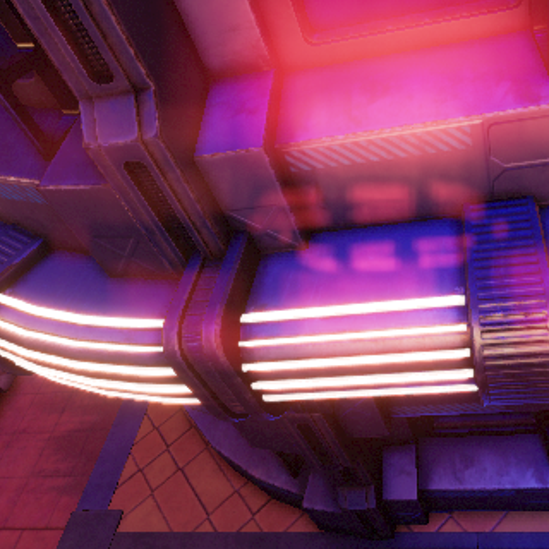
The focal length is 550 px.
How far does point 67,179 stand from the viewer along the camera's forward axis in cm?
321

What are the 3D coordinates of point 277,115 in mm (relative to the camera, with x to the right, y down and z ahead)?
(27, -883, 3027)

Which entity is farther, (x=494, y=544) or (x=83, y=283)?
(x=494, y=544)

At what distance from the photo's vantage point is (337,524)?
6538 millimetres

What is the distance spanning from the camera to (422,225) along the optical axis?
310 centimetres

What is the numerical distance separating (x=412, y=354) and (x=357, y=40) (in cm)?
173

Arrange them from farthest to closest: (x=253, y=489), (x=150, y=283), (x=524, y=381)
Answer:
(x=253, y=489), (x=150, y=283), (x=524, y=381)

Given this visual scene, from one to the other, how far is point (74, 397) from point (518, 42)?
915cm

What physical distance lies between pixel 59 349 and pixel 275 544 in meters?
4.62

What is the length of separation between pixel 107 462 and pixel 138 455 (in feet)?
1.53

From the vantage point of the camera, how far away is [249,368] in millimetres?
3054

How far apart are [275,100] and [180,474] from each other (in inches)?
256

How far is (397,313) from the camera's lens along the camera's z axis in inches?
109

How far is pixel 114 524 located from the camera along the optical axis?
26.5 ft

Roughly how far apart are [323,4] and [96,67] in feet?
4.12

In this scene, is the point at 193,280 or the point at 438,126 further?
the point at 193,280

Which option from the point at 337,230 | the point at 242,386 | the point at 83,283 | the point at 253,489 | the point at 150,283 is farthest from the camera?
the point at 253,489

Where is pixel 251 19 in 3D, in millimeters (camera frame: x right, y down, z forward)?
(-111, -1347, 2872)

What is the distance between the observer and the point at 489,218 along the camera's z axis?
9.24 feet

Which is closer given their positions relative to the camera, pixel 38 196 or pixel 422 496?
pixel 38 196

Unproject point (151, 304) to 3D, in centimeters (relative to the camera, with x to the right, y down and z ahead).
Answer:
(-69, 16, 347)

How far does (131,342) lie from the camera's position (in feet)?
11.0

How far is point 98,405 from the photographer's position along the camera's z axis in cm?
965
